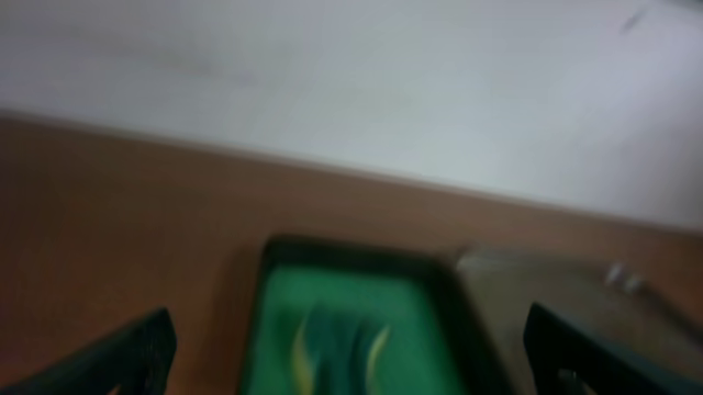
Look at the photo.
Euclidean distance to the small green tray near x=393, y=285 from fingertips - 0.291 metres.
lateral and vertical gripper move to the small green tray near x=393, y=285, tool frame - Right 0.044 metres, then down 0.176 metres.
